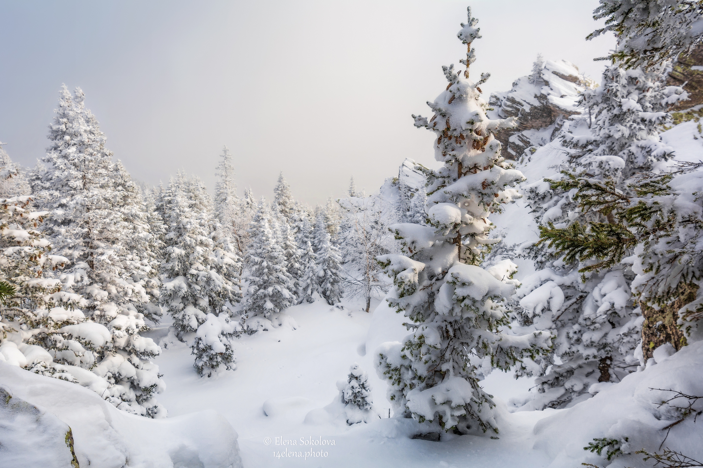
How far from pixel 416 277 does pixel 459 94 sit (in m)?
3.69

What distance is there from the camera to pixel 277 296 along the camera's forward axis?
26.4m

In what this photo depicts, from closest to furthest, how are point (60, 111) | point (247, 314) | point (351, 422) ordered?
point (351, 422) → point (60, 111) → point (247, 314)

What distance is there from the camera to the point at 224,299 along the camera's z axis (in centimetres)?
2422

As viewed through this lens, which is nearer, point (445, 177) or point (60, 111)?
point (445, 177)

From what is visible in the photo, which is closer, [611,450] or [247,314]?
[611,450]

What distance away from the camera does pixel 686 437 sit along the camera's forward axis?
11.3 feet

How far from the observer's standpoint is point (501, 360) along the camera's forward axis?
629 cm

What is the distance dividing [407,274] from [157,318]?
83.6ft

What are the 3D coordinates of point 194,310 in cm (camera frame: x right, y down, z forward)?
(-1102, 533, 2161)

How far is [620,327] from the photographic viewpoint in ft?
27.8

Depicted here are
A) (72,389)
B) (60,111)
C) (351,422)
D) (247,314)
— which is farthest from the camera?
(247,314)

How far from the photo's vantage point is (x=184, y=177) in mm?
43312

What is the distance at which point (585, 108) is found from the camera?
12.4m

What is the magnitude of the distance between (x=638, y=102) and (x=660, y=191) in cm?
878

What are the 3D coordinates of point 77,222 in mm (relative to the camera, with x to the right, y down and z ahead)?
(-11093, -447, 12492)

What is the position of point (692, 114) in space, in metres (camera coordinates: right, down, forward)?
(13.81, -4.84, 12.52)

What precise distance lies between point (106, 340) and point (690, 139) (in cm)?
2924

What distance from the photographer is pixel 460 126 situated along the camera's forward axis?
239 inches

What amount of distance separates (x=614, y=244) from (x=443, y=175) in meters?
3.45

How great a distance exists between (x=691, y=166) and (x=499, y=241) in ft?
9.35

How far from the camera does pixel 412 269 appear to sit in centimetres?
580

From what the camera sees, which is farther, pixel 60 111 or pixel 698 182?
pixel 60 111
